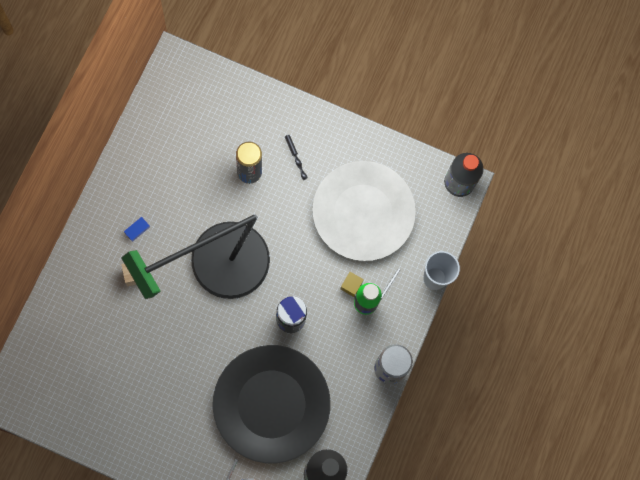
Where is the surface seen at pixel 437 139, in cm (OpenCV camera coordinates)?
(32.6, -27.9, 331.3)

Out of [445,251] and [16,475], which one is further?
[16,475]

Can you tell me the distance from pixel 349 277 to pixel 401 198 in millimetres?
208

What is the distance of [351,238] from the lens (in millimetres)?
2513

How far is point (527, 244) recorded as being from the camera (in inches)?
128.16

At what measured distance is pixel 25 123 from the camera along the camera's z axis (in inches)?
128.72

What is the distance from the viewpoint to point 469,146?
3.312m

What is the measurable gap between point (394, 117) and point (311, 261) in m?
0.934

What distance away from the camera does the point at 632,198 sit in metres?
3.299

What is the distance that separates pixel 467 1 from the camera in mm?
3413

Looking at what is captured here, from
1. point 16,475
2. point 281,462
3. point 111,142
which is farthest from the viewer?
point 16,475

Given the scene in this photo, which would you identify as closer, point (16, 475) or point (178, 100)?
point (178, 100)

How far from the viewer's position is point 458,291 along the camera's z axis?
3.216 meters

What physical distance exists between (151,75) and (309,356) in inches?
27.47

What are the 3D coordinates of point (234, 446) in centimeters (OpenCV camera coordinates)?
(-17.1, 41.3, 239.0)

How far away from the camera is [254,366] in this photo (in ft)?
7.995

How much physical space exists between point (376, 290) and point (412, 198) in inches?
10.05
